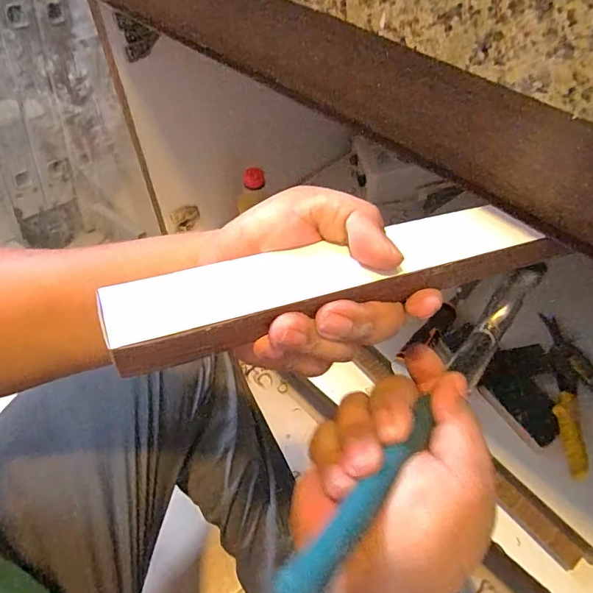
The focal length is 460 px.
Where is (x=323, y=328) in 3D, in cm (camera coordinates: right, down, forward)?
(1.2, 1.4, 20.7)

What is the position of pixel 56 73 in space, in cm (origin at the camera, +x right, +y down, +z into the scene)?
(-28.4, -26.3, 54.9)

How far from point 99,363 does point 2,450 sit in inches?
8.33

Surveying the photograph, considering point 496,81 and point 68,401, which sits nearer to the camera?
point 496,81

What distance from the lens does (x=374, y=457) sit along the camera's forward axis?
20.1cm

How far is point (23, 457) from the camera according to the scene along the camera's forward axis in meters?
0.400

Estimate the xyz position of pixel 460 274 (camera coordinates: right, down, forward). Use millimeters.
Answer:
(86, -11, 242)

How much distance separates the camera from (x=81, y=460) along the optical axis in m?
0.407

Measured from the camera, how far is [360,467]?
19.9 centimetres

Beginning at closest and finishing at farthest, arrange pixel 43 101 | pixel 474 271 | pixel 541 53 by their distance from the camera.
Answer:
pixel 541 53 → pixel 474 271 → pixel 43 101

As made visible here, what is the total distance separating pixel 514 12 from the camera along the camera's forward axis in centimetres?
18.1

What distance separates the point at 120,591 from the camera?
14.47 inches

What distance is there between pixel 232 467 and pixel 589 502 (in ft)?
1.305

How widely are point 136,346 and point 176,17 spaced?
37.2cm

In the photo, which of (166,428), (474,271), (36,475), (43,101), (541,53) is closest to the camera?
(541,53)

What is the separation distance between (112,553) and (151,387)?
0.465ft

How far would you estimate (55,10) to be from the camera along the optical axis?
0.514 metres

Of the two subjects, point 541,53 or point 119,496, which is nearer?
point 541,53

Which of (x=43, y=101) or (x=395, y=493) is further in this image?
(x=43, y=101)

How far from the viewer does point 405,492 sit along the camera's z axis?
0.647ft

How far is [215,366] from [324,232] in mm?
321

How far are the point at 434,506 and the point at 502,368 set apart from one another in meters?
0.453

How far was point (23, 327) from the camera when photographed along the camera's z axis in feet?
0.847
